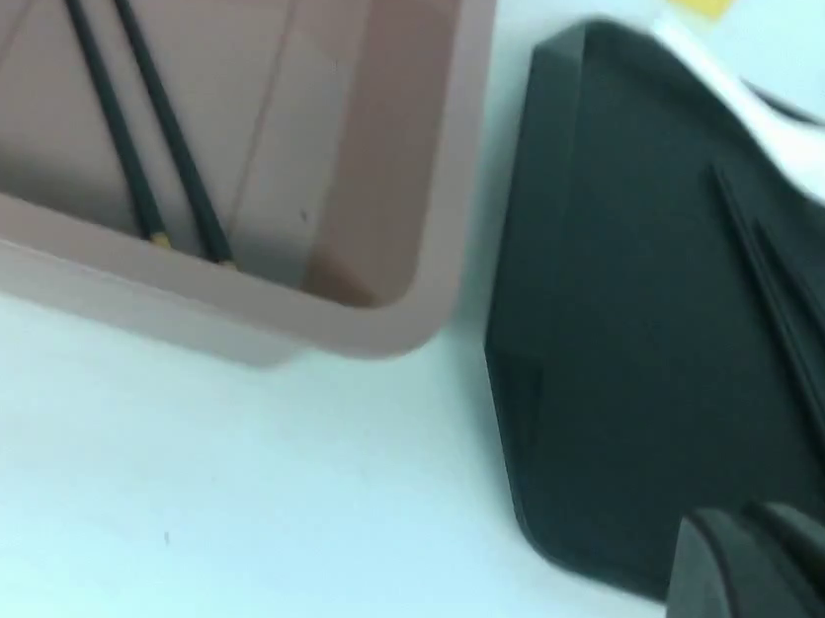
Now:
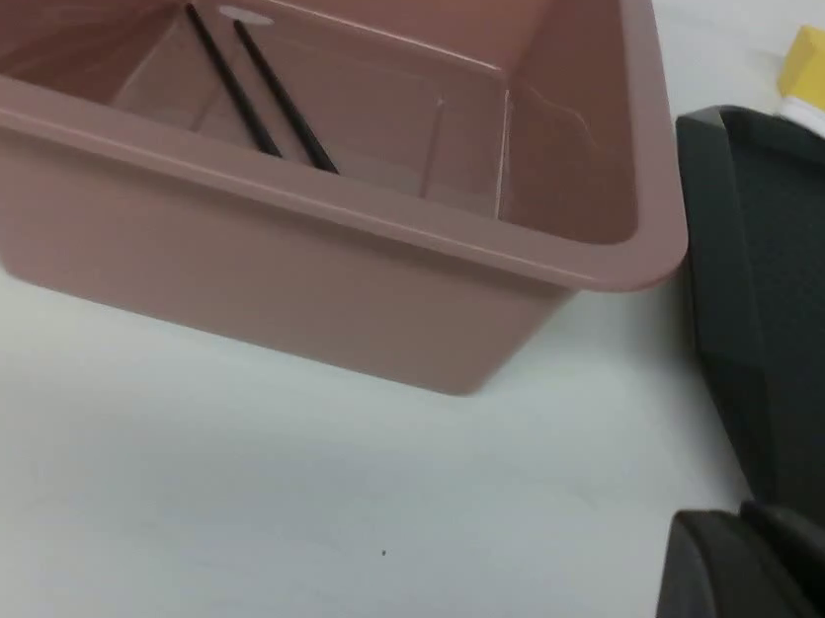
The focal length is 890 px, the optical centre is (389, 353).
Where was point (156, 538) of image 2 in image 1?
out of view
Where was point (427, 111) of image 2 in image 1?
[280, 8]
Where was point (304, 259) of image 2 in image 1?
[90, 278]
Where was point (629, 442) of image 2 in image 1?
[416, 416]
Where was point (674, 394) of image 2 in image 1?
[469, 363]
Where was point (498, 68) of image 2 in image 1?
out of view
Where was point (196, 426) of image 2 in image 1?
out of view
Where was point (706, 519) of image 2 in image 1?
on the gripper
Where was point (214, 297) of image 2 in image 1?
[11, 280]
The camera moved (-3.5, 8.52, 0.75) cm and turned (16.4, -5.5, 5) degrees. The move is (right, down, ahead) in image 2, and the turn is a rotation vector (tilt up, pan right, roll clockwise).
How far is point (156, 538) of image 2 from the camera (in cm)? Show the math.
Match in image 1: out of view, so can't triangulate
Estimated depth ≈ 24.0 cm
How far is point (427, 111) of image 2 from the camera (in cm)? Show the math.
Match in image 1: (280, 8)
Lens distortion: small
Corrected for the turn = (280, 8) rotated by (-16.4, 5.5, -5) degrees = (354, 286)
Parallax in y = 286 − 111 = 175 px
Pixels from centre = 286 − 353 = -67 px
Depth = (focal length × move down − pixels from centre × move ahead) / parallax = (890 × 8.52 − (-67) × 0.75) / 175 = (7582.8 − (-50.25)) / 175 = 7633.05 / 175 = 43.6 cm
